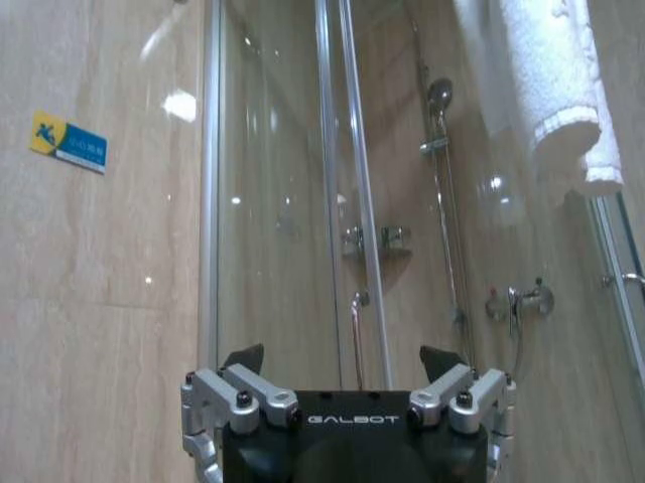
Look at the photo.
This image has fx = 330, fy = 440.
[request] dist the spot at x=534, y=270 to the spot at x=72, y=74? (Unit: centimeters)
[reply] 139.2 cm
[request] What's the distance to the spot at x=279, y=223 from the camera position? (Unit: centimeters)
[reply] 76.0 cm
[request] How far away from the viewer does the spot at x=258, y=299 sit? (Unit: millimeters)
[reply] 757 mm
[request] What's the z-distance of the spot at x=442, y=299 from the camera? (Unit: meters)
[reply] 1.349 m
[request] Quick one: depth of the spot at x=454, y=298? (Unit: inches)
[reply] 51.6 in
